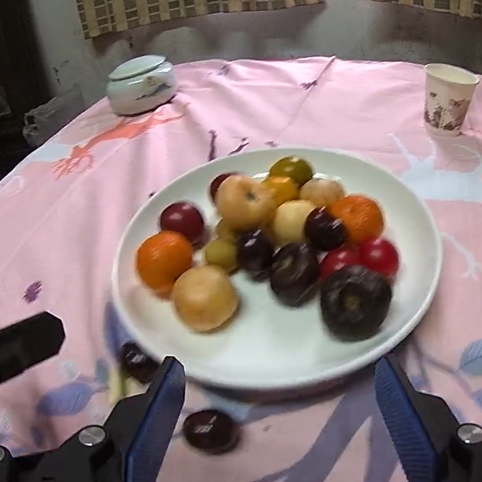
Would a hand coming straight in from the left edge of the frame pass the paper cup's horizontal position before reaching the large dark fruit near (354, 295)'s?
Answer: No
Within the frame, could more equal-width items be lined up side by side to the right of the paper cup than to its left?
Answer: No
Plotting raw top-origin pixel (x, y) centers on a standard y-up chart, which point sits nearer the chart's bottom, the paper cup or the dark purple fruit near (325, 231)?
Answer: The paper cup
